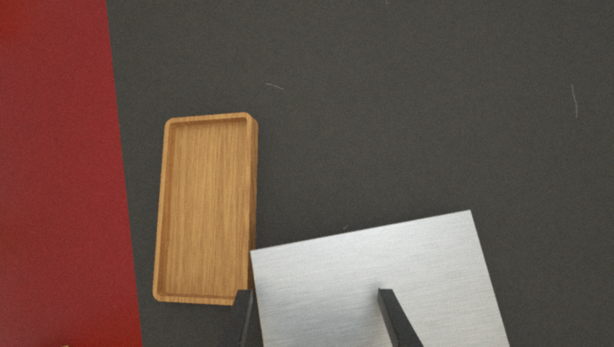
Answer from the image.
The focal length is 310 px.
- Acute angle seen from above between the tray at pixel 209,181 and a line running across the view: 90°
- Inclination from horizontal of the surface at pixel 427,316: 10°
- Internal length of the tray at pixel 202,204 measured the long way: 4.8 inches
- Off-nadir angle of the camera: 15°
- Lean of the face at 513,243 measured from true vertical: 90°
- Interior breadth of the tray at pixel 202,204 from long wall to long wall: 2.4 inches
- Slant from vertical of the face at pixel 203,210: 90°
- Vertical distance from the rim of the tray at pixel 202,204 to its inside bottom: 0.3 inches
